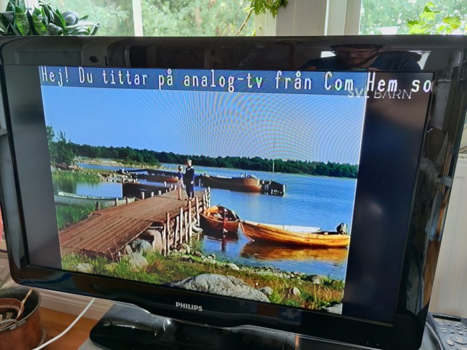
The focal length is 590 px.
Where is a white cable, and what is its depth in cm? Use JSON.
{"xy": [69, 327], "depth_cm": 122.1}
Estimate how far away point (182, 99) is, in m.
0.94
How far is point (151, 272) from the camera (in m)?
1.05
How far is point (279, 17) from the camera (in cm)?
119.2
